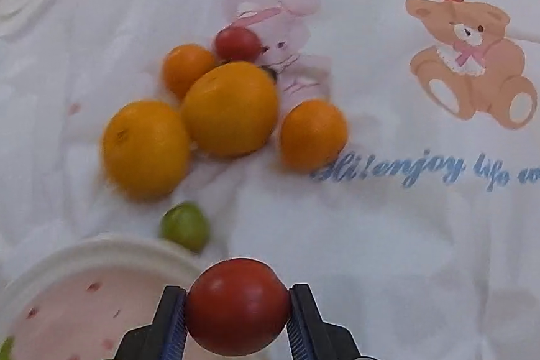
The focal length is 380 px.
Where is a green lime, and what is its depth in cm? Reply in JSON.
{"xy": [184, 225], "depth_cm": 22.1}
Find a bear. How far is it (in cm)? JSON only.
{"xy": [470, 60], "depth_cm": 23.6}
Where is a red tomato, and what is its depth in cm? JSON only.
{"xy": [238, 306], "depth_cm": 10.6}
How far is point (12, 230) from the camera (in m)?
0.252
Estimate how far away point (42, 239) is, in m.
0.247
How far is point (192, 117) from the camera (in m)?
0.238
